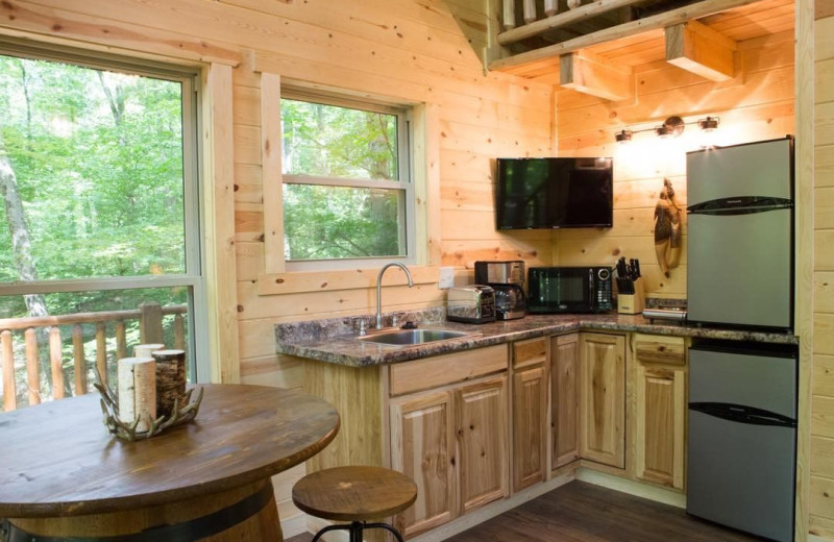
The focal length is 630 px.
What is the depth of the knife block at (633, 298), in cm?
370.7
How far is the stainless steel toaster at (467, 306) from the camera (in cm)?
340.2
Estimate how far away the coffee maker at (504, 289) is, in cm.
356.6
